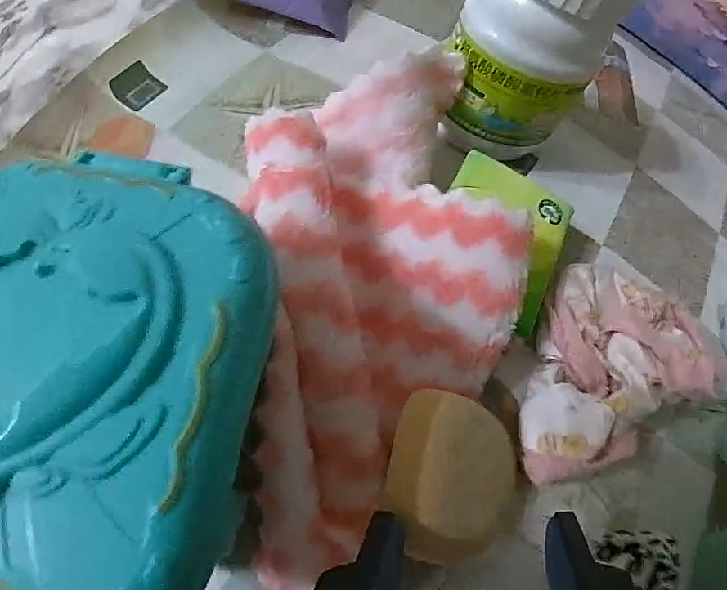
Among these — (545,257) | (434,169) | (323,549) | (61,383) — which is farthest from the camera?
(434,169)

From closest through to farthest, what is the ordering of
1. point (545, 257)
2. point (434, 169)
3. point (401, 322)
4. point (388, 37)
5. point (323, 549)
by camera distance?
point (323, 549)
point (401, 322)
point (545, 257)
point (434, 169)
point (388, 37)

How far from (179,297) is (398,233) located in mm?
90

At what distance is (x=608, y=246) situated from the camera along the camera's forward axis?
208mm

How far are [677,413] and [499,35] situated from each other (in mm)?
169

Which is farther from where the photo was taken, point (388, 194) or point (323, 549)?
point (388, 194)

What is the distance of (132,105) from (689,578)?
315 millimetres

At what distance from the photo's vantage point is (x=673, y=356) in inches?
6.31

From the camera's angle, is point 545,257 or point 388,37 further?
point 388,37

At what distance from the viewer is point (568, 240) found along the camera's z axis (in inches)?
8.11

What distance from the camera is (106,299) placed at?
0.074 metres

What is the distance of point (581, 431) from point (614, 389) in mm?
21

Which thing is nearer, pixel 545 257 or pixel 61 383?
pixel 61 383

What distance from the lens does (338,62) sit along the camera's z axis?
23.1 cm

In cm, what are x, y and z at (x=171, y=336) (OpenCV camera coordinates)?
(-3.0, 0.5, 7.5)

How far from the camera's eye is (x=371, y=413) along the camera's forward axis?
0.132m

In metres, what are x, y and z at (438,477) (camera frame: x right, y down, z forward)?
(0.019, 0.047, 0.123)

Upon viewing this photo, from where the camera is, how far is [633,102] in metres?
0.262

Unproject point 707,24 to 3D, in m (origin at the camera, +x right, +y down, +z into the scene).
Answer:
(0.228, -0.216, 0.265)

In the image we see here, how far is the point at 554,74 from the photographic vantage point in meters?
0.163

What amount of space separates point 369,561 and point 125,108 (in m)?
0.209

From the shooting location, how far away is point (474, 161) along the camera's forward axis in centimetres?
18.5

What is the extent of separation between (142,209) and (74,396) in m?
0.035
